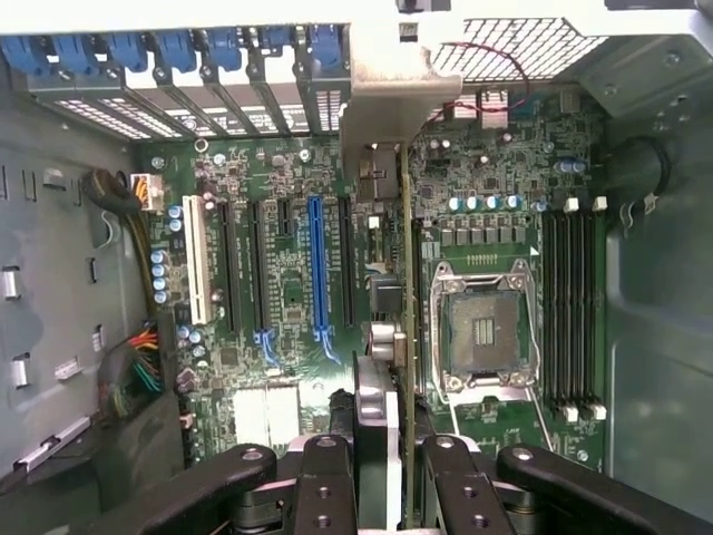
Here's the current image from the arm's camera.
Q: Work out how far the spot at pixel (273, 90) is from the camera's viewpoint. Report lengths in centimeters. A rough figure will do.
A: Maybe 21cm.
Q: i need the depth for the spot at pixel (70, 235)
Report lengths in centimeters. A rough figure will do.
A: I'd say 23cm.
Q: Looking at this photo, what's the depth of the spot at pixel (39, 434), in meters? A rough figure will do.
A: Maybe 0.20m.
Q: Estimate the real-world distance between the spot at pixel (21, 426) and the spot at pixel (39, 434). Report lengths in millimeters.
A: approx 13mm
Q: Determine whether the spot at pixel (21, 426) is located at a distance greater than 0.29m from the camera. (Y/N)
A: N.
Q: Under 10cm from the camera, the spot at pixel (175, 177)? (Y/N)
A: N.
